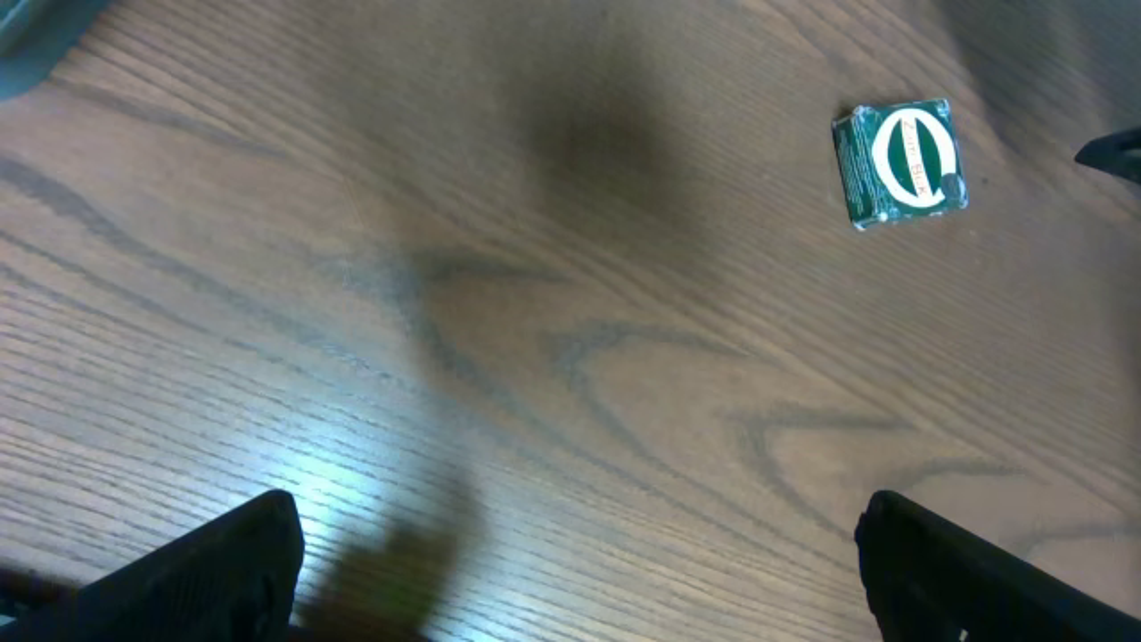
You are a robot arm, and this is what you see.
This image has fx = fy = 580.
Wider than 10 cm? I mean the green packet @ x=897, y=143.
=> no
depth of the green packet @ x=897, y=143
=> 31.6 cm
